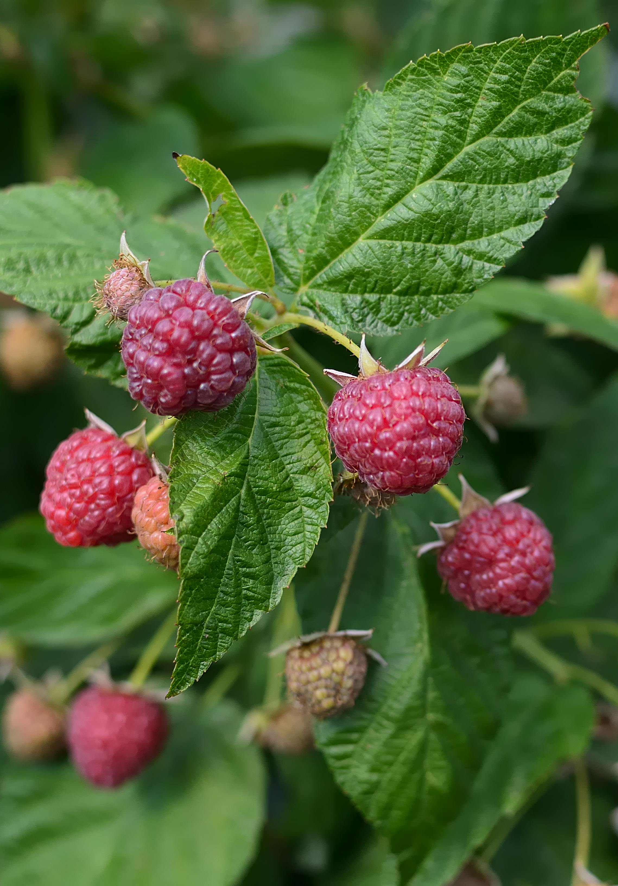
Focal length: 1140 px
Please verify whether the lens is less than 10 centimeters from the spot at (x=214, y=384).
no

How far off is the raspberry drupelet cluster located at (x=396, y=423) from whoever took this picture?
16.1 centimeters

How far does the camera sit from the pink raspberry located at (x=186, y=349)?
16.1 centimeters

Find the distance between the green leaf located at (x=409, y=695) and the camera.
20.1 centimeters

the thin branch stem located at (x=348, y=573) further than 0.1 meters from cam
yes

